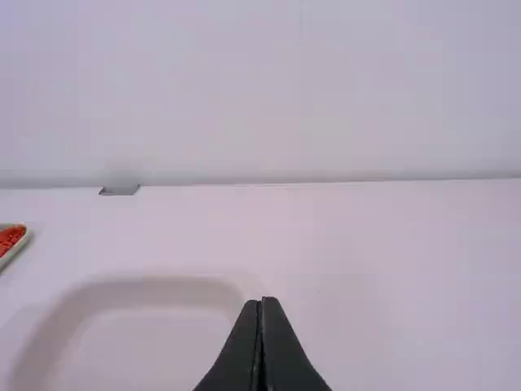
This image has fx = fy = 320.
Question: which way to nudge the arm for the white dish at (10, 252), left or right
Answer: left

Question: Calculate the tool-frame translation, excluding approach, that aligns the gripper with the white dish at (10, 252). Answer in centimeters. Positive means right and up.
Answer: [-32, -17]

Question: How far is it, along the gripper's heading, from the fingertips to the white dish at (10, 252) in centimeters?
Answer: 26

